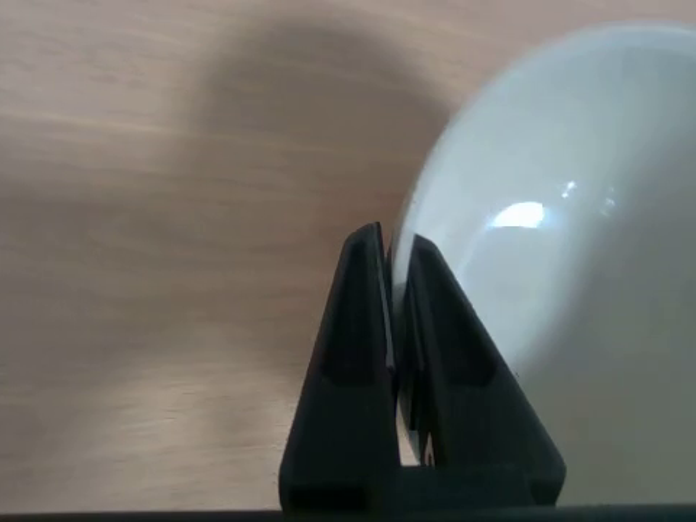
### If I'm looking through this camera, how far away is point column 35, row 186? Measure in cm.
14.5 cm

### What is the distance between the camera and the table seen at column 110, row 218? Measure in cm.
15.1 cm

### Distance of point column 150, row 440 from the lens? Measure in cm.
13.6 cm

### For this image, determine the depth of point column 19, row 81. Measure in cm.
15.3 cm

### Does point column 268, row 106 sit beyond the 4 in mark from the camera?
yes

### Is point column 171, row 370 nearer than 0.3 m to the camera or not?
yes

